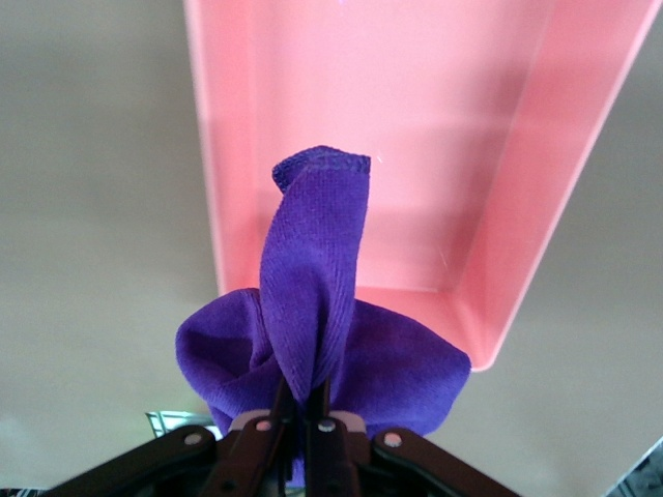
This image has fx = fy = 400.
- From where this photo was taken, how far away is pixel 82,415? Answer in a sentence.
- From the viewpoint of this photo, pixel 82,415 is 60.7 cm away.
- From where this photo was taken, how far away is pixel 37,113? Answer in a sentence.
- From the viewpoint of this photo, pixel 37,113 is 34.1 cm away.
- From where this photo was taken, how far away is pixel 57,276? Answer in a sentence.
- From the viewpoint of this photo, pixel 57,276 is 44.7 cm away.
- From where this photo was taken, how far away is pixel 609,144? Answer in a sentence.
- From the viewpoint of this photo, pixel 609,144 is 34.9 cm away.
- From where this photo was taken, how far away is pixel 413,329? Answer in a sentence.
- From the viewpoint of this photo, pixel 413,329 is 16.5 cm away.
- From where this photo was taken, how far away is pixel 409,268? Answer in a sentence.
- From the viewpoint of this photo, pixel 409,268 is 42.8 cm away.
